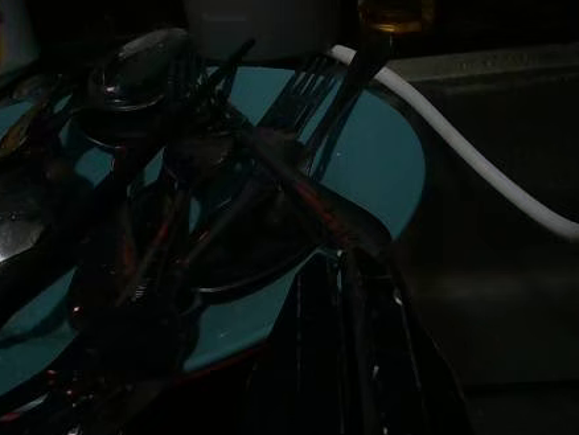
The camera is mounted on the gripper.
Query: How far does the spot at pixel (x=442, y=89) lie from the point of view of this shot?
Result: Depth: 38.1 cm.
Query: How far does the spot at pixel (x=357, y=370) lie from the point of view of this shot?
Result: Depth: 7.5 cm.
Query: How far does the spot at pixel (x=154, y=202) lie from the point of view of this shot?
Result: Depth: 18.8 cm.
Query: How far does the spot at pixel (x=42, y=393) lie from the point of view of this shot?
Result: Depth: 10.2 cm.
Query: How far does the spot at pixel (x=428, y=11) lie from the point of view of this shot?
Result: Depth: 39.5 cm.
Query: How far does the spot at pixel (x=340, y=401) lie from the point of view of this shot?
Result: Depth: 7.1 cm.
